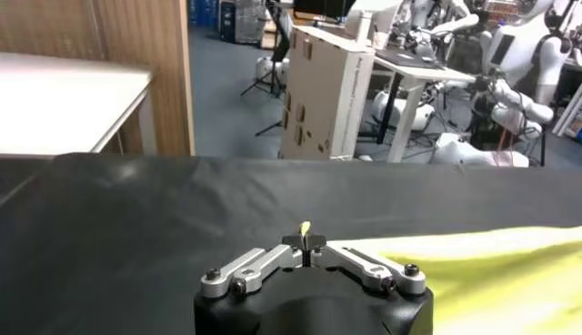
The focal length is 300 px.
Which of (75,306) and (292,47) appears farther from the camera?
(292,47)

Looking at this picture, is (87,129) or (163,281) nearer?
(163,281)

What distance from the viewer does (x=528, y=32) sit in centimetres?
165.5

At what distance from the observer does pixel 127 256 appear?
0.301 m

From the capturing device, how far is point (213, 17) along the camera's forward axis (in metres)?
6.773

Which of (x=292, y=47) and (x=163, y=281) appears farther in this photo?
(x=292, y=47)

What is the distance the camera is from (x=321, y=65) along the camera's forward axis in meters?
1.244

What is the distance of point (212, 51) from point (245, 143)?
3.266 metres

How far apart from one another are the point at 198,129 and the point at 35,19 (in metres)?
1.449

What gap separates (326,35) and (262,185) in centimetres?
107.5

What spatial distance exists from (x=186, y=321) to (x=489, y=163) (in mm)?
2106

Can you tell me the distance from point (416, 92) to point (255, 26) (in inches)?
190.92

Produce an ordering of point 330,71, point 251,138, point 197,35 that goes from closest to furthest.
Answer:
1. point 330,71
2. point 251,138
3. point 197,35

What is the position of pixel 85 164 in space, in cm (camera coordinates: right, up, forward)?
(-29.4, 0.6, 42.2)

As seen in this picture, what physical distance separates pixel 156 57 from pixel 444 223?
887mm

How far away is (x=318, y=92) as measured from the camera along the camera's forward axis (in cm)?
128.9

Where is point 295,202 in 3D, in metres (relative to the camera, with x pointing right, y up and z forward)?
(0.005, -0.046, 0.408)

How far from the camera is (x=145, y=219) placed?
13.61 inches

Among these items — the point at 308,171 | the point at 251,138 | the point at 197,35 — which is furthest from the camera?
the point at 197,35

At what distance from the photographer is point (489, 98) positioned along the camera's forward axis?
1.522 meters

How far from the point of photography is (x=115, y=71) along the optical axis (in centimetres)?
84.6

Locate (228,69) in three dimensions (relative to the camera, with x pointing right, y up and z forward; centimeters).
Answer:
(-86.1, 135.7, 410.3)

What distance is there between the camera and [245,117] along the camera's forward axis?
2.733 m
